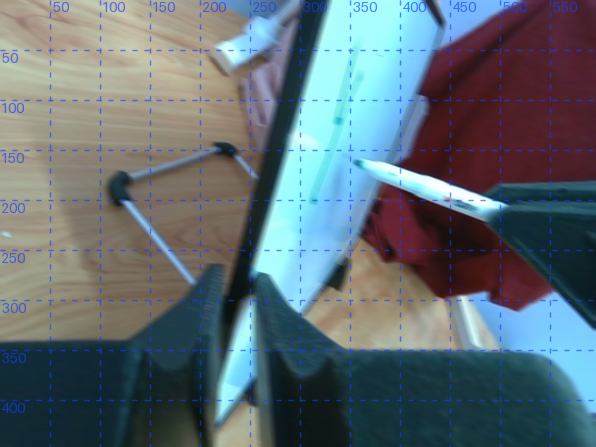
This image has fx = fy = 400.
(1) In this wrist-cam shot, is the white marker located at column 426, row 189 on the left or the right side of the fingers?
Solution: right
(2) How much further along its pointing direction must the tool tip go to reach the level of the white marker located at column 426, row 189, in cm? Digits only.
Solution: 4.5
